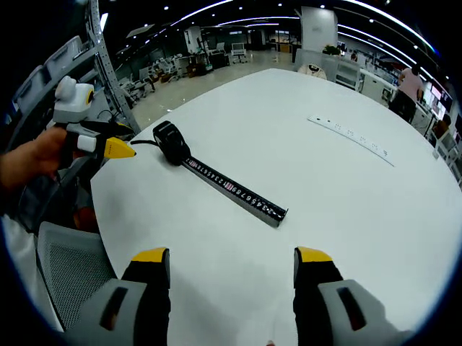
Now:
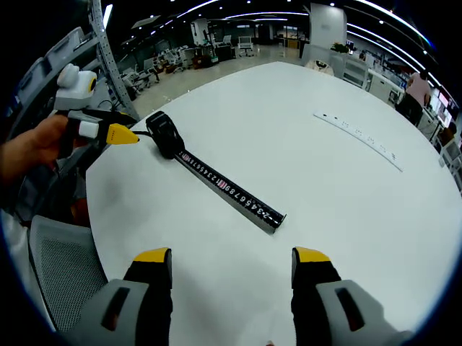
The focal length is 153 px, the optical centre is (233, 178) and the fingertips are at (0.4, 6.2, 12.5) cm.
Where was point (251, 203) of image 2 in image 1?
[256, 201]
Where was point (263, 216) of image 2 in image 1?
[267, 212]
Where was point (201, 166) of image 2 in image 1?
[208, 170]
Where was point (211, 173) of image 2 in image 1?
[218, 176]
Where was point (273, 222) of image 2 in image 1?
[277, 217]
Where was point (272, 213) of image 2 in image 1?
[275, 209]
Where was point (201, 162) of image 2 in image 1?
[208, 167]
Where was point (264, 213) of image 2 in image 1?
[268, 209]
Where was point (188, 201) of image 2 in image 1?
[197, 203]
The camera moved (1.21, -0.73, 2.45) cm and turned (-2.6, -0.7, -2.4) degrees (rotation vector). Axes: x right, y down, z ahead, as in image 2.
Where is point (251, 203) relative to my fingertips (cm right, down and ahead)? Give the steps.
In image 1: (256, 201)
Lens distortion: small
Corrected for the turn = (256, 201) rotated by (2.6, 0.7, 2.4) degrees = (257, 195)
Shift in y = 195 - 203 = -8 px, too small to triangulate
Estimated depth ≈ 20.2 cm
Right of the camera = (x - centre x) · depth / focal length = (251 - 233) · 20.2 / 153 = 2.4 cm
Down from the camera = (y - centre y) · depth / focal length = (203 - 178) · 20.2 / 153 = 3.3 cm
From the fingertips = (right, down, depth) - fingertips = (2.4, 3.3, 20.2) - (0.4, 6.2, 12.5) = (2.0, -2.9, 7.7) cm
Between the fingers? no
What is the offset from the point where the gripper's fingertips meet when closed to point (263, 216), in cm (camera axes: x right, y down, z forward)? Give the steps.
In image 1: (267, 212)
Lens distortion: small
Corrected for the turn = (267, 212) rotated by (2.6, 0.7, 2.4) degrees = (267, 206)
Shift in y = 206 - 216 = -10 px
Pixels from centre = 206 - 178 = 28 px
Depth = (focal length · move down - pixels from centre · move ahead) / shift = (153 · (-0.73) - 28 · 2.45) / (-10) = (-111.69 - 68.6) / (-10) = -180.29 / (-10) = 18.0 cm
Right of the camera ≈ 3.6 cm
Down from the camera ≈ 4.7 cm
From the fingertips = (right, down, depth) - fingertips = (3.6, 4.7, 18.0) - (0.4, 6.2, 12.5) = (3.2, -1.5, 5.5) cm
Between the fingers? no
